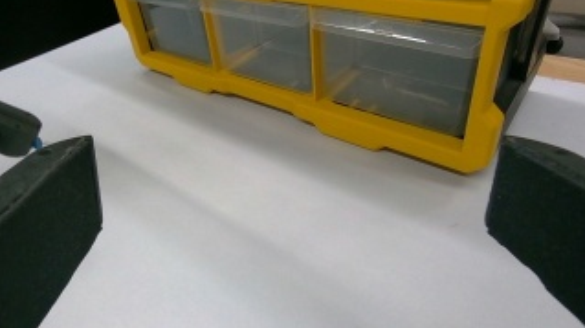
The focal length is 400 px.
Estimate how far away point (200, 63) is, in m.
0.426
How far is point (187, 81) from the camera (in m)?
0.432
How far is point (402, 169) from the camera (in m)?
0.288
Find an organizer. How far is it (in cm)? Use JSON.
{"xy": [347, 11], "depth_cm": 27.3}
